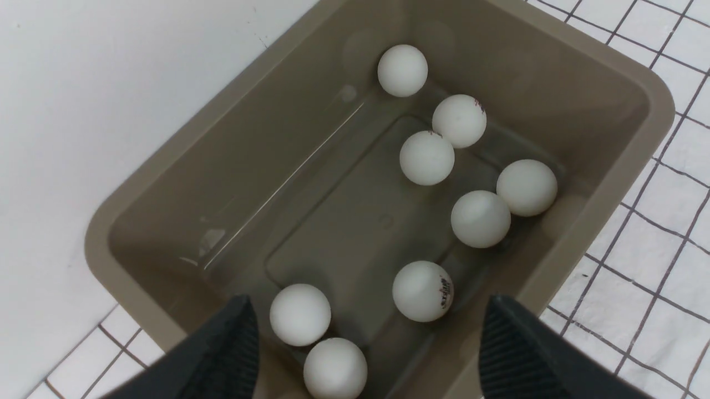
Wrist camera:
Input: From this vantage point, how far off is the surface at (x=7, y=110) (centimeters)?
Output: Approximately 22.9 centimeters.
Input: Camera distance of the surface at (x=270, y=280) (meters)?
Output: Approximately 0.375 meters.
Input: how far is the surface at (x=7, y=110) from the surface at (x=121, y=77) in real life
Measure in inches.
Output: Approximately 2.2 inches.
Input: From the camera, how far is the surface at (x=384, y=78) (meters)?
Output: Approximately 0.408 meters.
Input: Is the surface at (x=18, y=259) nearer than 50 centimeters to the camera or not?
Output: Yes.
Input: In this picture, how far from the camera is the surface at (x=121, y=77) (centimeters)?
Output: Approximately 26.7 centimeters.
